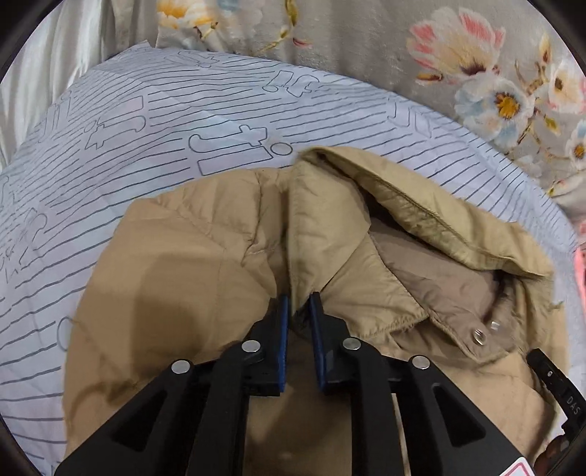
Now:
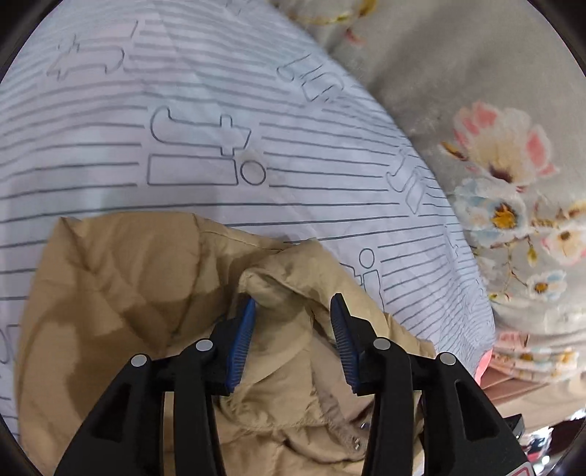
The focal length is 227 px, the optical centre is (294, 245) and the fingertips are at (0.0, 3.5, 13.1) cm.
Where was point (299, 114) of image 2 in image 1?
[296, 107]
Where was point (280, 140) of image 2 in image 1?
[291, 126]
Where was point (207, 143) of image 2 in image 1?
[237, 144]
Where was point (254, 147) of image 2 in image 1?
[274, 135]
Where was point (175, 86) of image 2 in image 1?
[195, 122]
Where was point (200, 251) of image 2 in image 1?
[258, 182]
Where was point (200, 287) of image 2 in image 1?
[265, 202]
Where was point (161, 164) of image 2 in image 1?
[208, 163]
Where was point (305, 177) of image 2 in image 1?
[323, 140]
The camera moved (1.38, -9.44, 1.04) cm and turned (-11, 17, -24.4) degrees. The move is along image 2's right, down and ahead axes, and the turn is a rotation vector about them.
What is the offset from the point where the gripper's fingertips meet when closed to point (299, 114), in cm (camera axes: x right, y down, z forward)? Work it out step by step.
In image 1: (296, 107)
Lens distortion: too large to triangulate
Estimated depth ≈ 23.5 cm
Right of the camera ≈ 0.6 cm
Down from the camera ≈ -15.4 cm
Offset = (right, down, depth) − fingertips = (0.6, -15.4, 23.5) − (0.0, 3.5, 13.1) = (0.6, -18.9, 10.4) cm
Is that point where the fingertips would close? no
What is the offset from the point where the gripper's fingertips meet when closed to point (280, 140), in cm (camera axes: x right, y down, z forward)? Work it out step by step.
In image 1: (291, 126)
Lens distortion: too large to triangulate
Estimated depth ≈ 21.8 cm
Right of the camera ≈ -1.5 cm
Down from the camera ≈ -10.9 cm
Offset = (right, down, depth) − fingertips = (-1.5, -10.9, 21.8) − (0.0, 3.5, 13.1) = (-1.5, -14.4, 8.7) cm
Is that point where the fingertips would close? no
